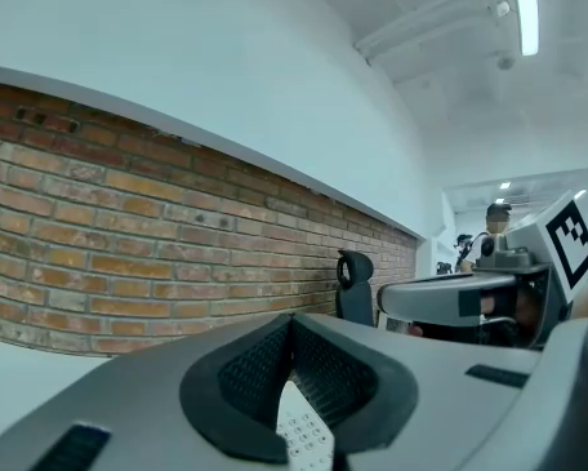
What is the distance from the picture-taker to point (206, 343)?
7.1 centimetres

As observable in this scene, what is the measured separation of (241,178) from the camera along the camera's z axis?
2.232 ft

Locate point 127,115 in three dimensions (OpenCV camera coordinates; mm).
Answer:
(-446, -313, 360)

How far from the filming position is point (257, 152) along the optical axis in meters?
0.577

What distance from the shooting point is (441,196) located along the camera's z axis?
7.185 ft

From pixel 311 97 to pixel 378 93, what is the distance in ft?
3.479

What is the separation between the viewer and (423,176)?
2.243m

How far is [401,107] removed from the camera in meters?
1.840

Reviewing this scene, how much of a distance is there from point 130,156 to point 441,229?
3.055 metres

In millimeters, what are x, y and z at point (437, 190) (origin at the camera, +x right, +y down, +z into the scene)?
(1920, -569, 2223)

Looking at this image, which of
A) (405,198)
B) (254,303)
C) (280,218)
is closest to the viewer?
(254,303)

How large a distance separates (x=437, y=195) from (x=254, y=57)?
2.651m

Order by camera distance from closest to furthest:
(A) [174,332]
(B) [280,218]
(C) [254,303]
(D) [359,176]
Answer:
(A) [174,332]
(C) [254,303]
(B) [280,218]
(D) [359,176]

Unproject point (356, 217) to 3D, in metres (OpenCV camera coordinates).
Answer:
(0.409, -0.115, 1.238)

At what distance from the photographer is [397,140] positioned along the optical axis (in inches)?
61.31

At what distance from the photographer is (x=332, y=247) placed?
105.2 cm

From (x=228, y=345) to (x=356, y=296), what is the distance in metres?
0.871

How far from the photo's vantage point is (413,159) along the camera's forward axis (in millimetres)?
1900

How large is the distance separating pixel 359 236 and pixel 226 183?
93.1cm

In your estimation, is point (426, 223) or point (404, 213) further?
point (426, 223)

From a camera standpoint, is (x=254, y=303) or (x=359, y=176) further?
(x=359, y=176)

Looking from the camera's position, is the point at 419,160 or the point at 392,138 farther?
the point at 419,160

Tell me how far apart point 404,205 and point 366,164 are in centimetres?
73.3
